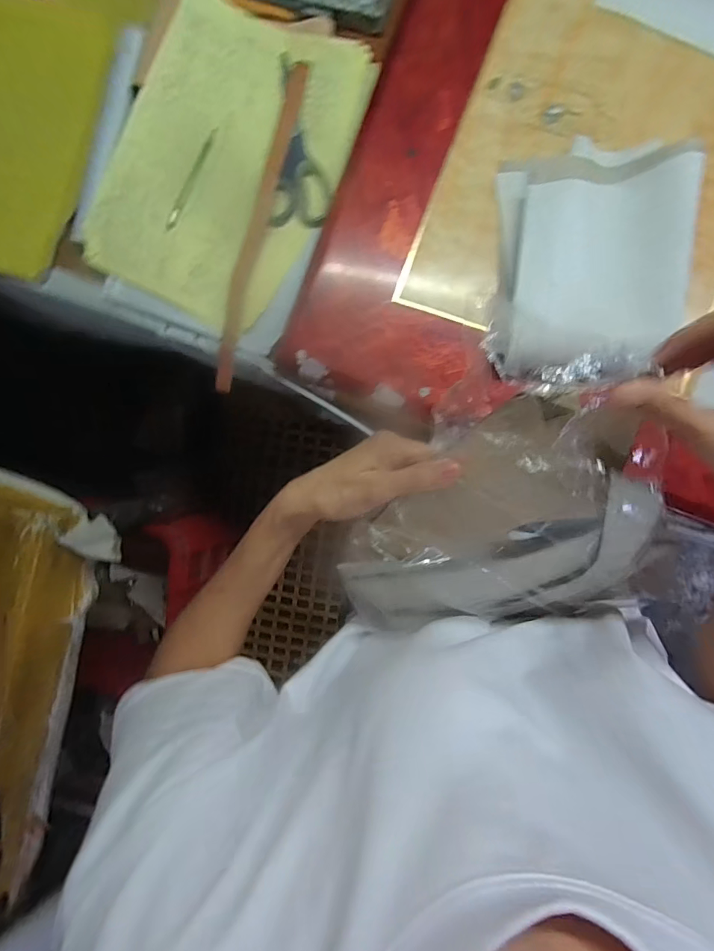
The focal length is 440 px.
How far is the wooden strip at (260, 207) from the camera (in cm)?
49.9
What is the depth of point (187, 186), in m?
0.51
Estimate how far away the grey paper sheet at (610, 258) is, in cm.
41.8
